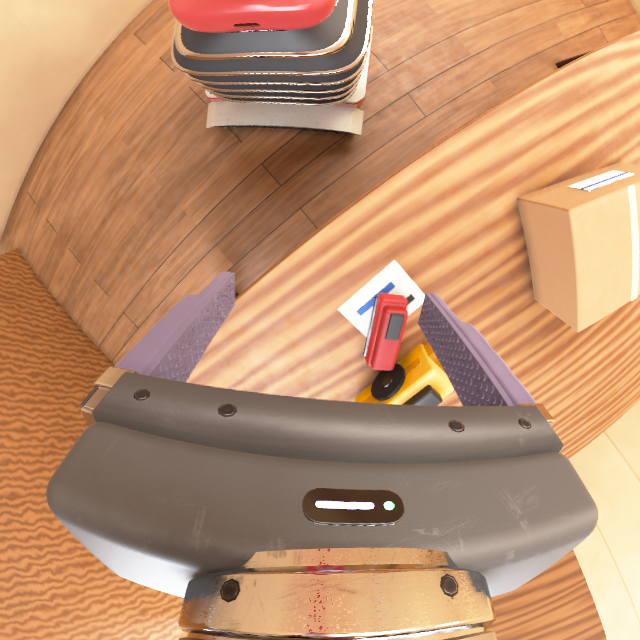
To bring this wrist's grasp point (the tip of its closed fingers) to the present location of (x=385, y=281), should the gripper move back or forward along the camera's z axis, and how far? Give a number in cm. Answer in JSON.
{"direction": "forward", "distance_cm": 42.5}

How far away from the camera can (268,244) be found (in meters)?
1.35

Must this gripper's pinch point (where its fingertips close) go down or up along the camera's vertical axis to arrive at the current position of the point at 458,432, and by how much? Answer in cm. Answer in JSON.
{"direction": "down", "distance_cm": 4.3}

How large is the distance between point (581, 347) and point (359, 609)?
1041 mm

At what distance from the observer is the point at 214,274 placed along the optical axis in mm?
1413

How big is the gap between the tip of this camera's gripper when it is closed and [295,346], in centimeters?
50.9

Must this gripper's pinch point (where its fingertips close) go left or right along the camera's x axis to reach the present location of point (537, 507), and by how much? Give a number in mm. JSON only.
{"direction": "right", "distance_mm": 41}

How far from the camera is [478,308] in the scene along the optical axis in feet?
2.16

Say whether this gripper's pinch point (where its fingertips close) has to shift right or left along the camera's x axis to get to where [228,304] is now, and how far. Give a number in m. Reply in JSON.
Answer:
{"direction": "left", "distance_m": 0.065}

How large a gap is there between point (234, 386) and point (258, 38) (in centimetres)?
82.6

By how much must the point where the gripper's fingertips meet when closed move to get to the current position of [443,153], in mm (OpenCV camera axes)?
(235, -311, 307)

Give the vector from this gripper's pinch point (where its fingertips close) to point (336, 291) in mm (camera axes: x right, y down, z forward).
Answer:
(28, -45, 439)

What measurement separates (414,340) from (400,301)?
0.443 ft

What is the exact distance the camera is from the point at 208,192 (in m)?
1.24

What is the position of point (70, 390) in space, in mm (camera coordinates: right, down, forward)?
(-1369, 387, 1290)

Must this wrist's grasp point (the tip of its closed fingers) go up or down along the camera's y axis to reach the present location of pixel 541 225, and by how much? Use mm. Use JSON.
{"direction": "up", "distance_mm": 173}

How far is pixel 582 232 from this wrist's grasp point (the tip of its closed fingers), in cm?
51.2

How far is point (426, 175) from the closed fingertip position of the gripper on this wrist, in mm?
468

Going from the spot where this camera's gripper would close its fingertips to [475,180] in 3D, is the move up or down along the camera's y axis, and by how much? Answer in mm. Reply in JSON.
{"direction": "up", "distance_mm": 269}

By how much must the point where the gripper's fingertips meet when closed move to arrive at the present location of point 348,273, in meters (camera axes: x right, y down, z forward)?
(0.052, -0.081, 0.422)
